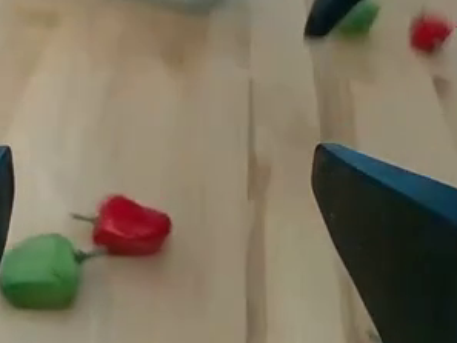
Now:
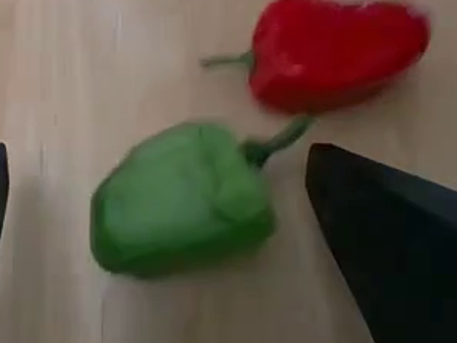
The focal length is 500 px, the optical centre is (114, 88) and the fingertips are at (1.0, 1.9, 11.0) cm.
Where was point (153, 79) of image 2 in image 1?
[48, 216]
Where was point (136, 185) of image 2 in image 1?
[23, 252]
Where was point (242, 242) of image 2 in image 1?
[61, 290]
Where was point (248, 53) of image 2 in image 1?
[95, 218]
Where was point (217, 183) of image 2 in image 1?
[57, 261]
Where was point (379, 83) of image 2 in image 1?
[144, 246]
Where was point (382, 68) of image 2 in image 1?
[145, 237]
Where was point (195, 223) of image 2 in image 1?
[43, 274]
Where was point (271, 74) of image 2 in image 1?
[101, 228]
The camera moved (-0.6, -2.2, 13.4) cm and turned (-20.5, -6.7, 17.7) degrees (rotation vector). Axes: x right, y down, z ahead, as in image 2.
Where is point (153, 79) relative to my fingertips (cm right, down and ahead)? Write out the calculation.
Same point in image 1: (48, 216)
Lens distortion: small
With the camera's turn undone = (48, 216) rotated by (20.5, 6.7, -17.7) degrees = (121, 41)
Parallax in y = 41 - 79 = -38 px
Pixels from centre = 41 - 88 = -47 px
Depth = (focal length * move down - pixels from centre * move ahead) / parallax = (500 * (-2.2) - (-47) * 13.4) / (-38) = (-1100 - (-629.8)) / (-38) = -470.2 / (-38) = 12.4 cm
Right of the camera = (x - centre x) * depth / focal length = (153 - 114) * 12.4 / 500 = 1.0 cm
Down from the camera = (y - centre y) * depth / focal length = (79 - 88) * 12.4 / 500 = -0.2 cm
Offset = (right, down, depth) - fingertips = (1.0, -0.2, 12.4) - (1.0, 1.9, 11.0) = (0.0, -2.1, 1.4) cm
Between the fingers? no
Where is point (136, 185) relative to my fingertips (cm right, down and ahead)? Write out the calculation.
Same point in image 1: (23, 252)
Lens distortion: small
With the camera's turn undone = (23, 252) rotated by (20.5, 6.7, -17.7) degrees = (109, 79)
Parallax in y = 79 - 185 = -106 px
Pixels from centre = 79 - 88 = -9 px
Depth = (focal length * move down - pixels from centre * move ahead) / parallax = (500 * (-2.2) - (-9) * 13.4) / (-106) = (-1100 - (-120.6)) / (-106) = -979.4 / (-106) = 9.2 cm
Right of the camera = (x - centre x) * depth / focal length = (136 - 114) * 9.2 / 500 = 0.4 cm
Down from the camera = (y - centre y) * depth / focal length = (185 - 88) * 9.2 / 500 = 1.8 cm
Offset = (right, down, depth) - fingertips = (0.4, 1.8, 9.2) - (1.0, 1.9, 11.0) = (-0.6, -0.1, -1.8) cm
Between the fingers? yes
